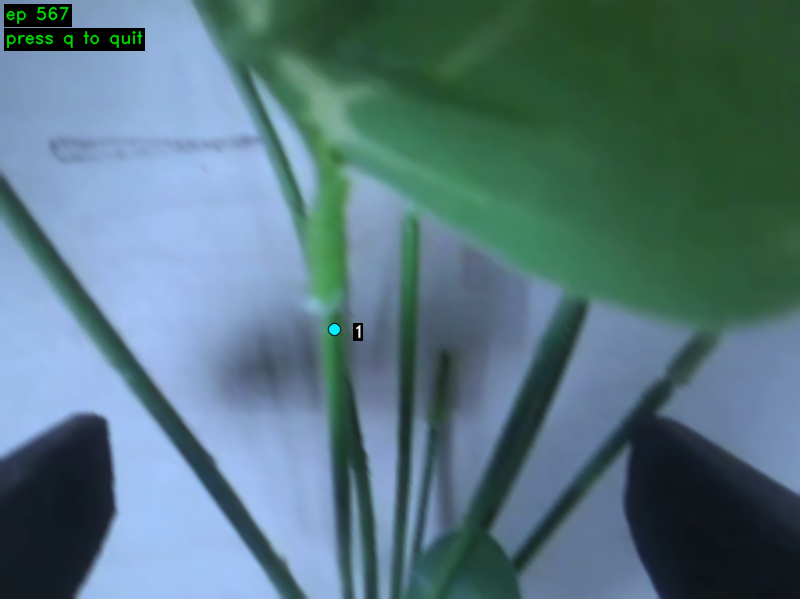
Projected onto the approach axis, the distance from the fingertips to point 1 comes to 3.5 centimeters.
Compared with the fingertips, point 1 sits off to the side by 0.9 centimeters to the left.
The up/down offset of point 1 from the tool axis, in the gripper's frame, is 1.1 centimeters up.
